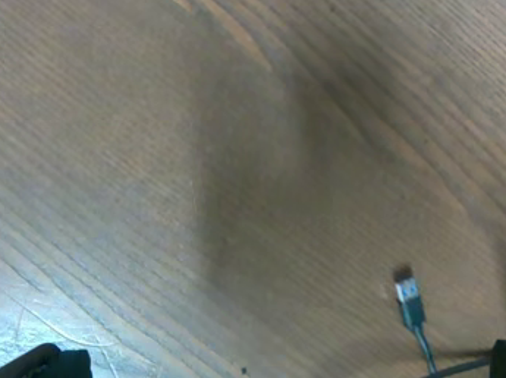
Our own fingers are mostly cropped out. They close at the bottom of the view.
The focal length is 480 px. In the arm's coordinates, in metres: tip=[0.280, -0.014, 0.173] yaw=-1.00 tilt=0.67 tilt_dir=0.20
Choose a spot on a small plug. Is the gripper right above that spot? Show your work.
Small plug: pixel (405, 282)
Going straight down, the gripper lands at: (198, 307)
Error right in the image ~ 0.128 m
Error up in the image ~ 0.015 m
Image right, in the arm's axes = (cos(yaw), sin(yaw)) = (cos(-1.00), sin(-1.00)) = (0.540, -0.841)
Image up, in the arm's axes = (-sin(yaw), cos(yaw)) = (0.841, 0.540)
Move = error right * image right + error up * image up = 0.128 * (0.540, -0.841) + 0.015 * (0.841, 0.540) = (0.082, -0.100) m
Target = tip + move = (0.280, -0.014) + (0.082, -0.100) = (0.362, -0.114) m
Length of the move = sqrt(0.082**2 + (-0.100)**2) = 0.129 m
Lined up (within 0.02 m)? 0.129 >= 0.02, so no
